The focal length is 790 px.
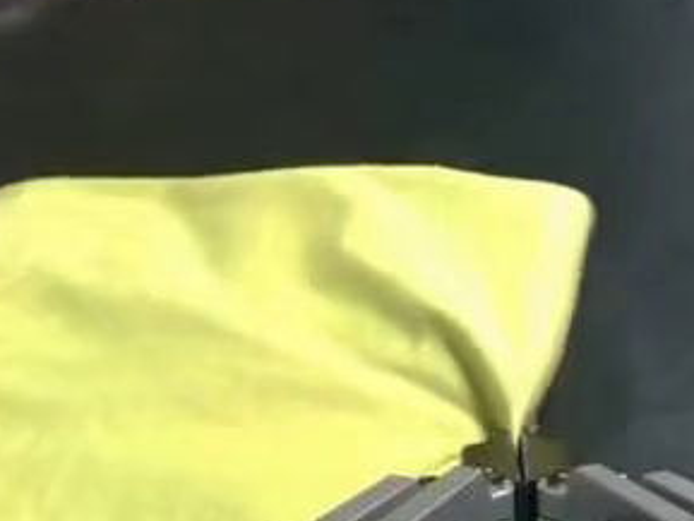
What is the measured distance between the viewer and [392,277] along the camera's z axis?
0.256m

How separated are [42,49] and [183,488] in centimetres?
45.7

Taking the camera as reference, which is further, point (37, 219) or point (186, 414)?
point (37, 219)

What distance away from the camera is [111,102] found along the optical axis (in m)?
0.498

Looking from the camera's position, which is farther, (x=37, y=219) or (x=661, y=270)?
(x=37, y=219)

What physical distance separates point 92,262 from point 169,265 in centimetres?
2.9

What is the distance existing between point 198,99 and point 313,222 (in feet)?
0.711

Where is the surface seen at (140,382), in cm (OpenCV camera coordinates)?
(-6.3, 3.8, 26.0)

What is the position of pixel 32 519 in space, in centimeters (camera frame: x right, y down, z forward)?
(-8.3, 7.0, 22.8)

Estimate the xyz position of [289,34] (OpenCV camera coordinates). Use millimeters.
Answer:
(-35, -143, 515)

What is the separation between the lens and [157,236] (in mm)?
307

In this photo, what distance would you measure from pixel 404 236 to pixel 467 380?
5.3 cm

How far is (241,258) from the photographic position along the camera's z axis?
288mm

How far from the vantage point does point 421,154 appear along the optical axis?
369 mm

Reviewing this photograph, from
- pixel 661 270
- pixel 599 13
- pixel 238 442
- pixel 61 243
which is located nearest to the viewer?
pixel 238 442

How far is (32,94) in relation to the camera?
53.8 cm

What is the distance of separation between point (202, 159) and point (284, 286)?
0.532 ft

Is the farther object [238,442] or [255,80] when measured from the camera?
[255,80]

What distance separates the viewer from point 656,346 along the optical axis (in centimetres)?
24.5

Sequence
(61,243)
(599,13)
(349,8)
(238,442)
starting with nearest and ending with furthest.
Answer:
(238,442)
(61,243)
(599,13)
(349,8)

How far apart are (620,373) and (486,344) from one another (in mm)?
44

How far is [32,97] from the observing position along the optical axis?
53.4 cm

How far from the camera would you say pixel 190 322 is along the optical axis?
271mm
